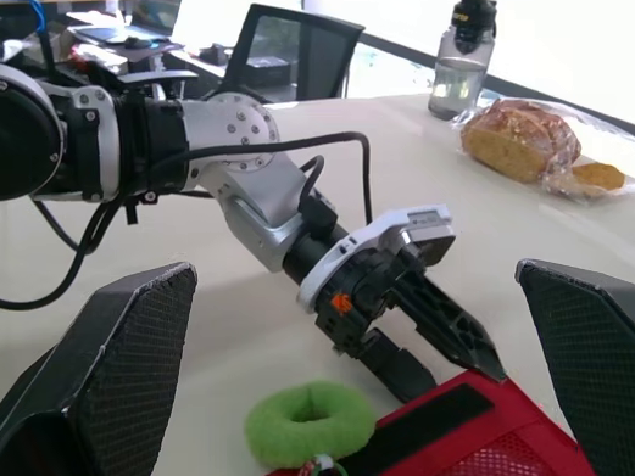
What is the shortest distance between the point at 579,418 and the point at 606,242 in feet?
1.612

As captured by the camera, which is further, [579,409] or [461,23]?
[461,23]

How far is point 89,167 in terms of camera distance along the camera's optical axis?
27.0 centimetres

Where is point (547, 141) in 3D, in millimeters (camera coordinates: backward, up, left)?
(-583, 117, -279)

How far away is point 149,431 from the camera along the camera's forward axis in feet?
0.242

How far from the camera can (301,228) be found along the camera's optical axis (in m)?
0.316

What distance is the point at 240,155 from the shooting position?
31.2 centimetres

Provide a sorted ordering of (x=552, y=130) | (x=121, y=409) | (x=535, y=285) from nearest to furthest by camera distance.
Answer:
(x=121, y=409) → (x=535, y=285) → (x=552, y=130)

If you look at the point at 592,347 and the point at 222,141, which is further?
the point at 222,141

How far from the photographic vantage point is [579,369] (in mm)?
81

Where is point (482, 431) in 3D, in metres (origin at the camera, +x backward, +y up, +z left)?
(-0.275, -0.113, -0.096)

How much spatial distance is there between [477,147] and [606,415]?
60.7 centimetres

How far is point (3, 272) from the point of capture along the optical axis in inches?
14.95

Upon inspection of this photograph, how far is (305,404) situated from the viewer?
0.937ft

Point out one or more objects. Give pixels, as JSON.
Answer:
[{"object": "fuzzy green ring", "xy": [312, 420]}]

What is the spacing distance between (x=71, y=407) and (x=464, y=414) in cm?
27.3

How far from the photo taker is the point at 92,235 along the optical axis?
305 mm
